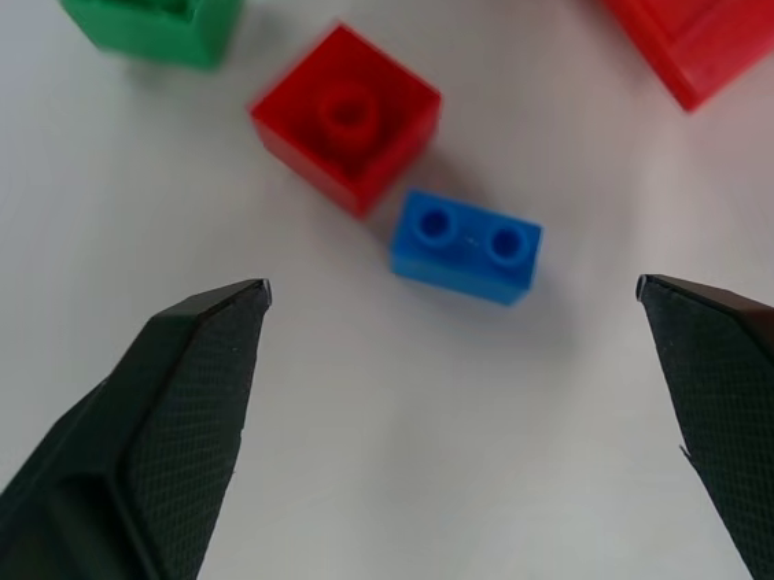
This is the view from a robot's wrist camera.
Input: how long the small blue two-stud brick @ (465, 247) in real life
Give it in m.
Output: 0.033
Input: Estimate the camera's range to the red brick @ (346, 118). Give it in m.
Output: 0.133
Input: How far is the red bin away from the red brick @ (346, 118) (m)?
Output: 0.090
